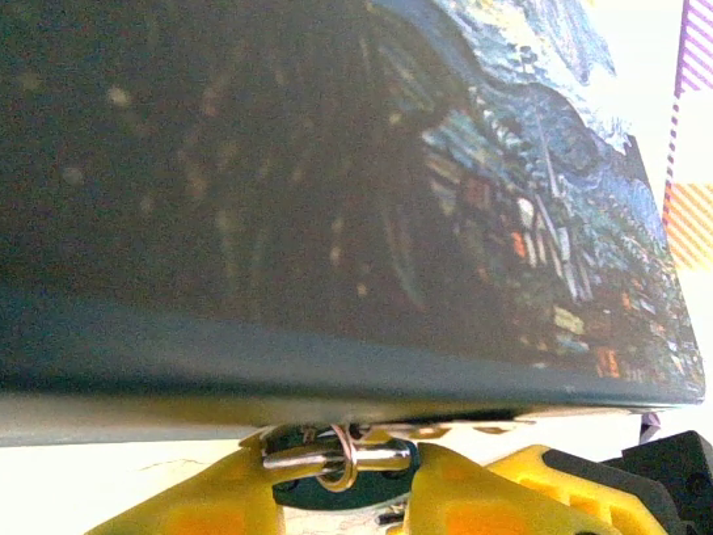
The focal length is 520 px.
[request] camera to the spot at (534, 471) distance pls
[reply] around 124 mm
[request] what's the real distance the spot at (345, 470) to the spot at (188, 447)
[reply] around 92 mm
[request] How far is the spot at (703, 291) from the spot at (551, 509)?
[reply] around 564 mm
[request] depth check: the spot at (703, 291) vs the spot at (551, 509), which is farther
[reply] the spot at (703, 291)
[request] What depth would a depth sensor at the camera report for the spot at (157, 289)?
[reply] around 34 mm
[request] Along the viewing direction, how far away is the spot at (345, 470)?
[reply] around 79 mm
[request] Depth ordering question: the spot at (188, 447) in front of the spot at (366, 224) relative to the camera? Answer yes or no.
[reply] no
